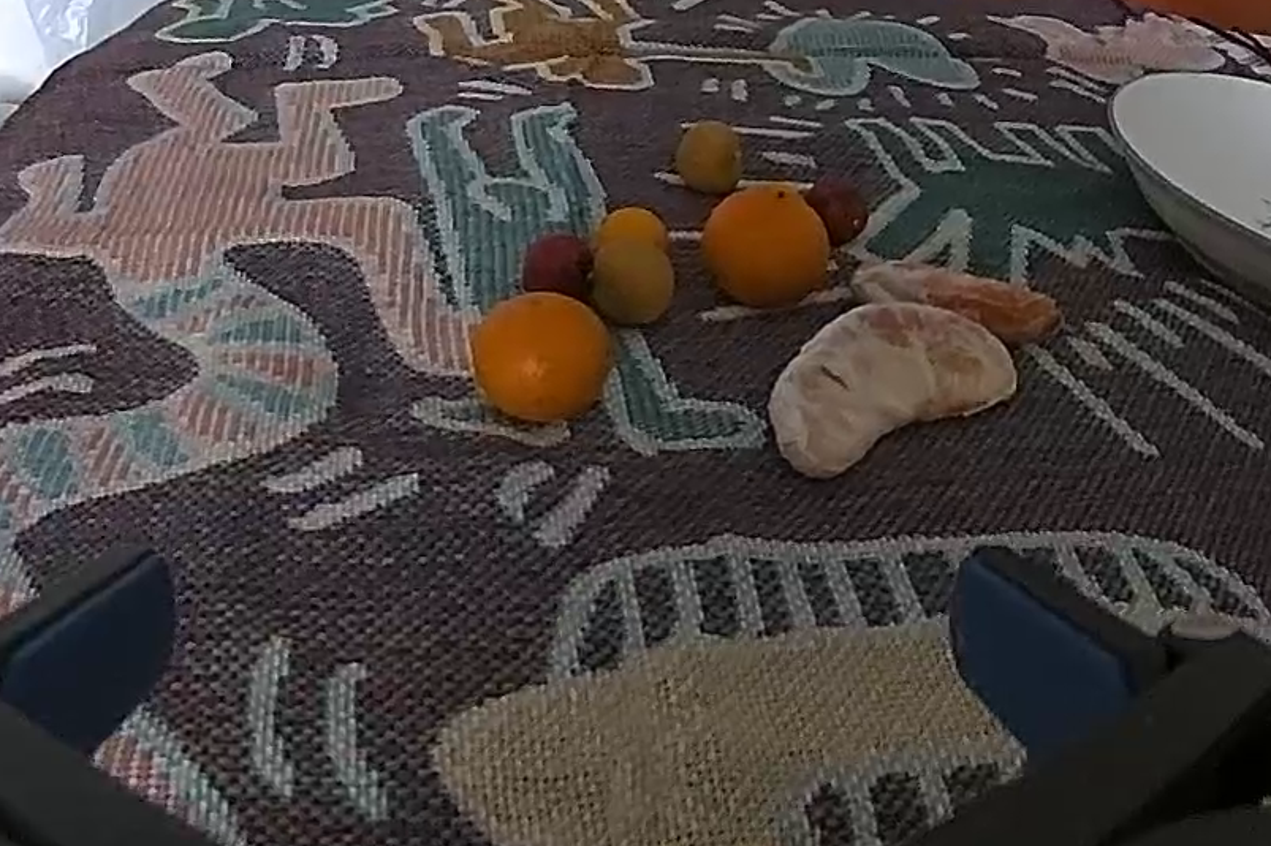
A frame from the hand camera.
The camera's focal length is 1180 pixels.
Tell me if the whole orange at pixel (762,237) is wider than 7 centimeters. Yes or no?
no

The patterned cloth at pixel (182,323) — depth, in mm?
approx. 360 millimeters

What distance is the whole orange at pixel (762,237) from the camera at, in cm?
approx. 37.4 centimeters

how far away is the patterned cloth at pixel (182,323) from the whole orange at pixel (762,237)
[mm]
approx. 187 millimeters

